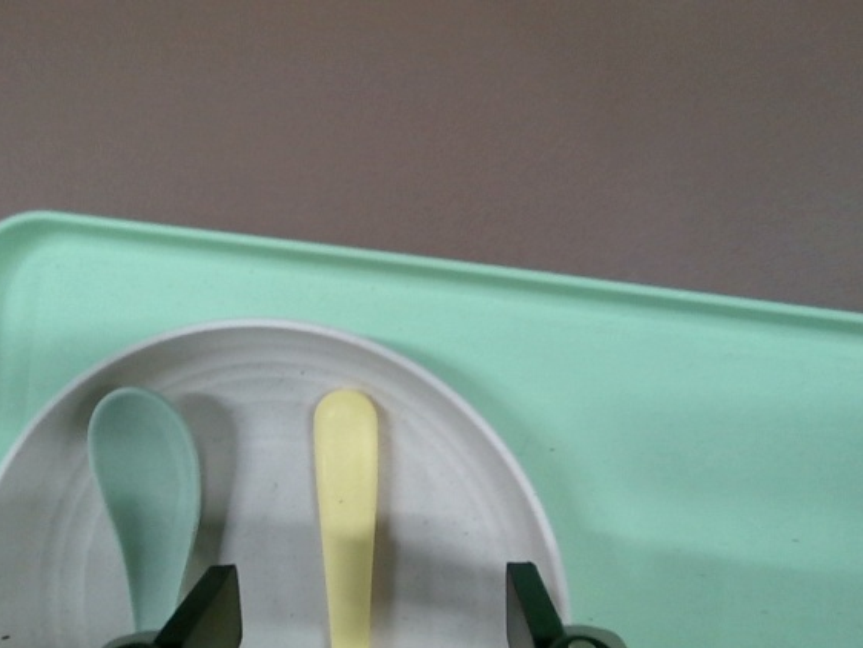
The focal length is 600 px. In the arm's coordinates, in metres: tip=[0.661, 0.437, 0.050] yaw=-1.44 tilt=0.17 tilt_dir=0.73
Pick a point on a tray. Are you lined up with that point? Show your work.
Tray: pixel (704, 441)
Going straight down, the gripper lands at: (392, 545)
Gap right in the image ≈ 0.107 m
Gap up in the image ≈ 0.035 m
Image right, in the arm's axes = (cos(yaw), sin(yaw)) = (cos(-1.44), sin(-1.44)) = (0.130, -0.991)
Image up, in the arm's axes = (-sin(yaw), cos(yaw)) = (0.991, 0.130)
Move = gap right × image right + gap up × image up = 0.107 × (0.130, -0.991) + 0.035 × (0.991, 0.130) = (0.049, -0.101) m
New position = tip + move = (0.661, 0.437) + (0.049, -0.101) = (0.710, 0.336) m
Length of the move = √(0.049² + (-0.101)²) = 0.112 m
Lined up (within 0.02 m)? 0.112 ≥ 0.02, so no
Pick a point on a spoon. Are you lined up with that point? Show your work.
Spoon: pixel (140, 444)
Going straight down, the gripper lands at: (392, 545)
Gap right in the image ≈ -0.083 m
Gap up in the image ≈ 0.037 m
Image right, in the arm's axes = (cos(yaw), sin(yaw)) = (cos(-1.44), sin(-1.44)) = (0.130, -0.991)
Image up, in the arm's axes = (-sin(yaw), cos(yaw)) = (0.991, 0.130)
Move = gap right × image right + gap up × image up = -0.083 × (0.130, -0.991) + 0.037 × (0.991, 0.130) = (0.026, 0.087) m
New position = tip + move = (0.661, 0.437) + (0.026, 0.087) = (0.687, 0.524) m
Length of the move = √(0.026² + 0.087²) = 0.091 m
Lined up (within 0.02 m)? 0.091 ≥ 0.02, so no
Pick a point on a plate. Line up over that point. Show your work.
Plate: pixel (45, 595)
Going straight down, the gripper lands at: (392, 545)
Gap right in the image ≈ -0.124 m
Gap up in the image ≈ -0.017 m
Image right, in the arm's axes = (cos(yaw), sin(yaw)) = (cos(-1.44), sin(-1.44)) = (0.130, -0.991)
Image up, in the arm's axes = (-sin(yaw), cos(yaw)) = (0.991, 0.130)
Move = gap right × image right + gap up × image up = -0.124 × (0.130, -0.991) + (-0.017) × (0.991, 0.130) = (-0.033, 0.121) m
New position = tip + move = (0.661, 0.437) + (-0.033, 0.121) = (0.628, 0.558) m
Length of the move = √((-0.033)² + 0.121²) = 0.125 m
Lined up before the move (within 0.02 m)? 0.125 ≥ 0.02, so no
